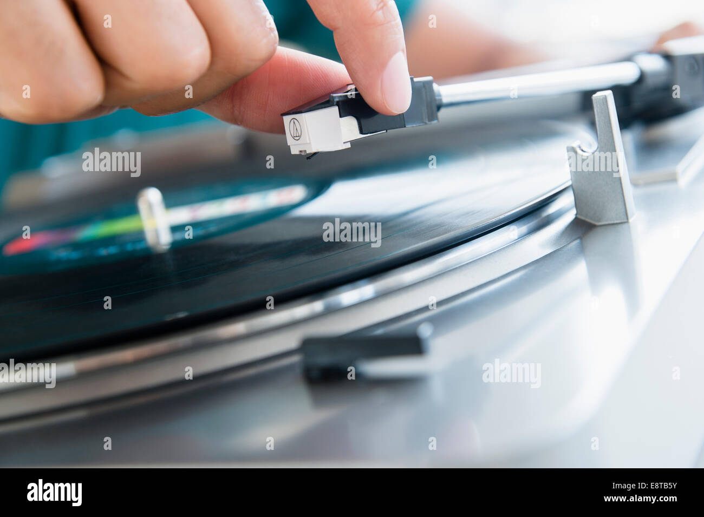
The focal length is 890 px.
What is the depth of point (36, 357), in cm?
16.9
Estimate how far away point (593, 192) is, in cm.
20.1
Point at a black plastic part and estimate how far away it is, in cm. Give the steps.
Position in the image: (372, 116)
Edge pixels: (281, 113), (436, 106)
Span in the image = √((436 - 281)² + (113 - 106)²) = 155 px
Real span ≈ 3.6 cm
Distance from the camera = focal length · real span / span in the image = 890 · 3.6 / 155 = 20.7 cm
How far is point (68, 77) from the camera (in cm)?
19.5
